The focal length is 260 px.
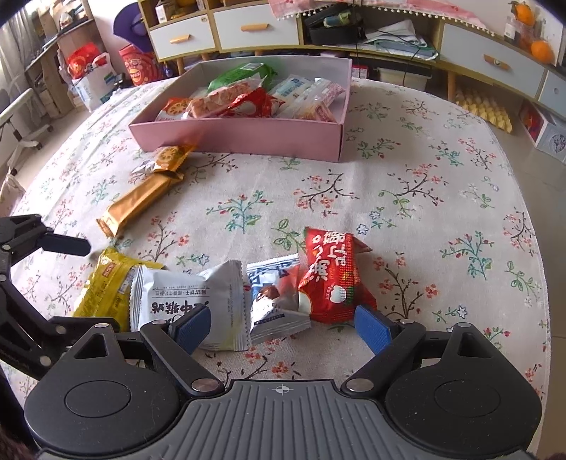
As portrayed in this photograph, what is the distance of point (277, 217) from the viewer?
8.62 inches

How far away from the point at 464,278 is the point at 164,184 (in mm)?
284

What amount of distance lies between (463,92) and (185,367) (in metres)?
1.346

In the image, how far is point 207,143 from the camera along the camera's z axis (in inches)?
10.56

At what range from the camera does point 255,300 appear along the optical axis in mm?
163

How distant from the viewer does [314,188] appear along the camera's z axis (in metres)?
0.232

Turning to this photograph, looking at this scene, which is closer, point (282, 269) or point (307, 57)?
point (282, 269)

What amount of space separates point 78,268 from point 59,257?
1.92 inches

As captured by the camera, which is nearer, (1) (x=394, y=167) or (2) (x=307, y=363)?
(2) (x=307, y=363)

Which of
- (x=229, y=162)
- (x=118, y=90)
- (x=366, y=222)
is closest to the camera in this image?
(x=366, y=222)

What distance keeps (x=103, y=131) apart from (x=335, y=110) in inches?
16.02

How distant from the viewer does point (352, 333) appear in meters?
0.161

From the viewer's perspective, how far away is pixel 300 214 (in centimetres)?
21.8

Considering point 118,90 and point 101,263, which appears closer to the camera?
point 101,263

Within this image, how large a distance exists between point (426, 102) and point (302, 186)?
26.1 centimetres

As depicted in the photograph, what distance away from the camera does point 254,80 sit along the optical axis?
0.260 meters

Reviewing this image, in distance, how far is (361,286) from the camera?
154 millimetres

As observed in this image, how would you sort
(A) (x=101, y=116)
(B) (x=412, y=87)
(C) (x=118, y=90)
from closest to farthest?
(A) (x=101, y=116) < (C) (x=118, y=90) < (B) (x=412, y=87)

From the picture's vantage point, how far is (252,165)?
0.257 meters

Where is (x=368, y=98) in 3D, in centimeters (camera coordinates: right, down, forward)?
(11.8, -20.3, 31.5)

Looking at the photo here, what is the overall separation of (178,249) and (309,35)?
1059mm

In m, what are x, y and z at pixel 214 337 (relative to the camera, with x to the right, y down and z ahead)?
(-0.046, 0.061, 0.162)

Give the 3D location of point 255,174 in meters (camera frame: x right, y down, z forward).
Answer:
(-0.027, -0.067, 0.249)
